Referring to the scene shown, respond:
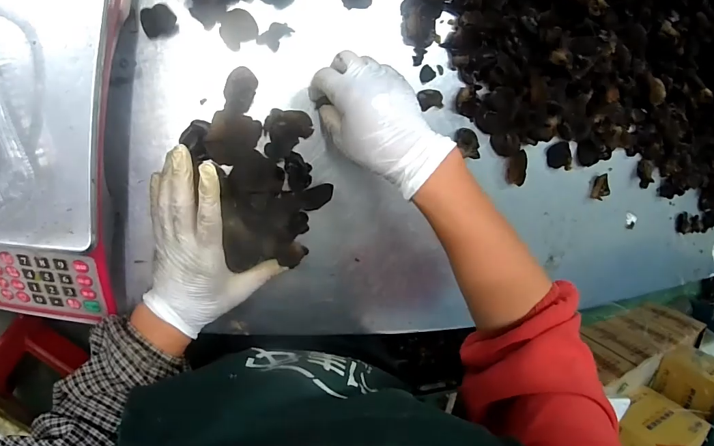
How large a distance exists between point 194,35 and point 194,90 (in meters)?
0.053

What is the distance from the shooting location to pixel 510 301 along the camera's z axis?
0.985ft

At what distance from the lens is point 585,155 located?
1.560 feet

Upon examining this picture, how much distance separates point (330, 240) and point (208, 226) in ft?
0.423

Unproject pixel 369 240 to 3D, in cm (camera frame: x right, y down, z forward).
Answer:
(1.3, 1.8, 41.9)

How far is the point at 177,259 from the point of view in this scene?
317 millimetres

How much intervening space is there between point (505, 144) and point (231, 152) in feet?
0.958

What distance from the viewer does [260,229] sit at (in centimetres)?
35.2

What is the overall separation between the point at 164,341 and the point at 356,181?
229 millimetres

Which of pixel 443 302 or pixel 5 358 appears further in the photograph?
pixel 5 358

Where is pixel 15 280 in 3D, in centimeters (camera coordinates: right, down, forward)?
(-29.1, 6.1, 27.2)

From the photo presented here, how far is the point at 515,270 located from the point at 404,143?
0.417ft

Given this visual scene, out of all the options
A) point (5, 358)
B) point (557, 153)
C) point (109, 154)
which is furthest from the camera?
point (5, 358)

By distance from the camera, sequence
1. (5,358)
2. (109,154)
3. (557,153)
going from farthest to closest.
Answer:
(5,358) → (557,153) → (109,154)

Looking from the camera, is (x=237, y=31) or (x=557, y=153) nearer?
(x=237, y=31)

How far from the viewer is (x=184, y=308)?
32.4 cm

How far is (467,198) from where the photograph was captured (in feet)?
1.002

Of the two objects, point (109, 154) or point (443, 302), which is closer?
point (109, 154)

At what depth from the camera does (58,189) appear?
0.750 ft

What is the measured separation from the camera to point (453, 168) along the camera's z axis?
1.014 feet

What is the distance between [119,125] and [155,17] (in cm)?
10.5

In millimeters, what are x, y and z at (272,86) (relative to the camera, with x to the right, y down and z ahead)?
(-75, -123, 358)

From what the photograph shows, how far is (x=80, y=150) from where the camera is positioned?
0.757 feet
